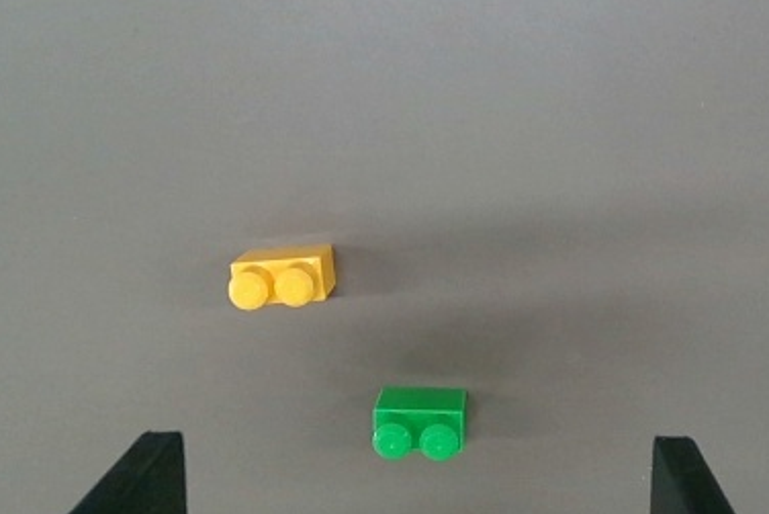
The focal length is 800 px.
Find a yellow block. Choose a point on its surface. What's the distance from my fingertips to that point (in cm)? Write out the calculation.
Where the fingertips would meet: at (422, 454), depth ≈ 16.4 cm
Yellow block: at (283, 277), depth ≈ 52.3 cm
Forward = object depth - fingertip depth = 52.3 - 16.4 = 35.9 cm
Right of the fingertips ≈ -11.5 cm
Down from the fingertips ≈ 1.9 cm
Distance = √(forward² + right² + down²) = √(35.9² + (-11.5)² + 1.9²) = 37.7 cm
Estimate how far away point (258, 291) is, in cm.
52.4
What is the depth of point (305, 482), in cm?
60.1
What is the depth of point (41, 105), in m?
0.565
